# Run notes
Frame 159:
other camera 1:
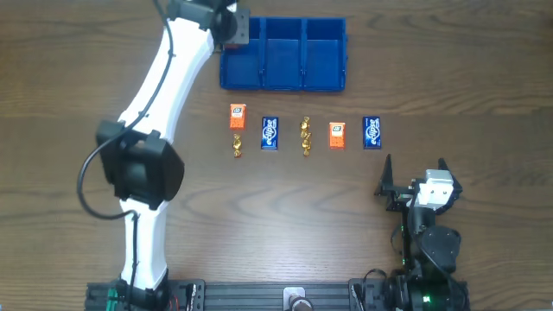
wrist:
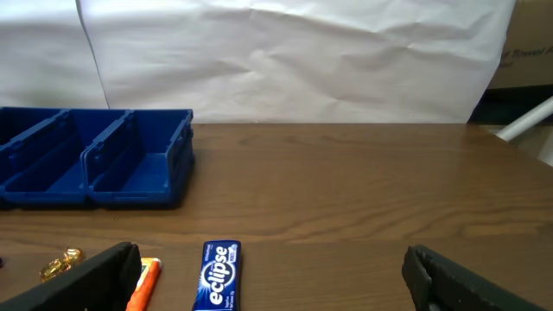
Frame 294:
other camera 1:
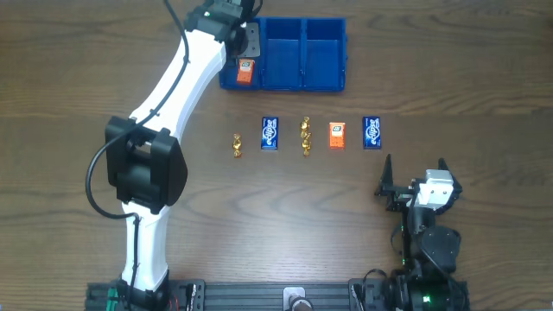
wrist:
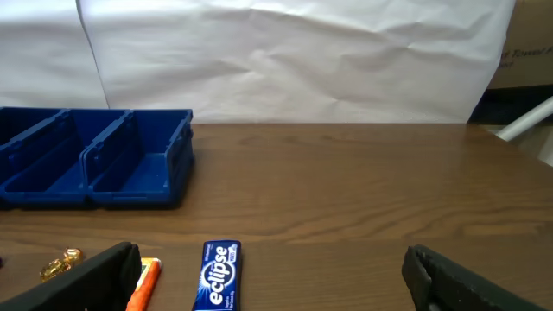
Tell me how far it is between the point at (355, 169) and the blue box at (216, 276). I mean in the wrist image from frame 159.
Approx. 29.7 centimetres.
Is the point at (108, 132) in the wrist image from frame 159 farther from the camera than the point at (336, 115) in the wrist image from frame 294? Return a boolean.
False
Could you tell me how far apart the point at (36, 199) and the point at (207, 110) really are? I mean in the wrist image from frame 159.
Approx. 32.8 centimetres.
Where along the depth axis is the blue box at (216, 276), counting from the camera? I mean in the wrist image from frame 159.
Approx. 25.8 centimetres.
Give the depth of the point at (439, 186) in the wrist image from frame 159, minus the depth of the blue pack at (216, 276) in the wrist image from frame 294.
17.8 centimetres.
